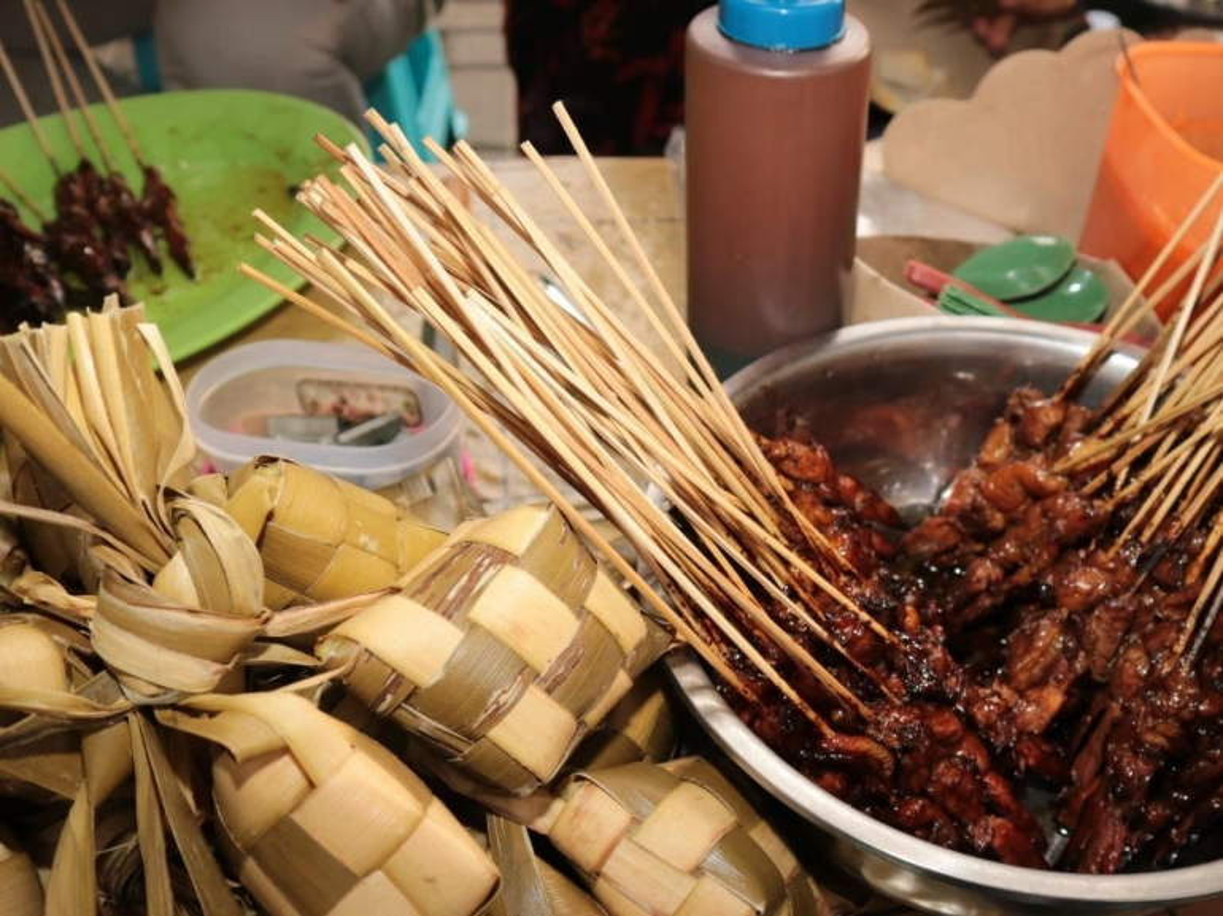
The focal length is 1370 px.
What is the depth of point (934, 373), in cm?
47.9
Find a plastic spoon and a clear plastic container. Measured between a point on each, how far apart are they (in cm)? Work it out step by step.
Plastic spoon: at (1018, 267), depth ≈ 54.3 cm
Clear plastic container: at (277, 394), depth ≈ 53.9 cm
Difference in the image plane ≈ 29.7 cm
Depth difference = 54.3 − 53.9 = 0.4 cm
Total distance = √(difference in the image plane² + depth difference²) = √(29.7² + 0.4²) = 29.7 cm
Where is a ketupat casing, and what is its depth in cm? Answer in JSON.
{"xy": [499, 646], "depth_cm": 36.4}
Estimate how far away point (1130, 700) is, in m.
0.41
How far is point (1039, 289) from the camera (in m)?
0.54
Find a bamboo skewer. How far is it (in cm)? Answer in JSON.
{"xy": [528, 388], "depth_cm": 37.7}
